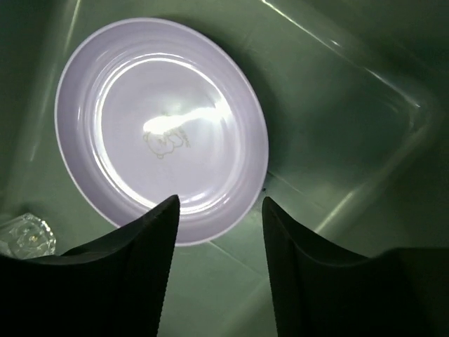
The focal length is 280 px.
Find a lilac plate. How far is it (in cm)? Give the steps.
Location: (159, 116)
Edges: (56, 96), (267, 162)
Apparent size = sqrt((267 - 56)**2 + (162 - 96)**2) = 221 px
Actual size ~ 19.6 cm
Distance from the camera = focal length * actual size / apparent size = 280 * 19.6 / 221 = 24.8 cm
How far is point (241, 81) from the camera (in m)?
0.218
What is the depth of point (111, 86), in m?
0.259
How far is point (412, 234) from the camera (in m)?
0.170
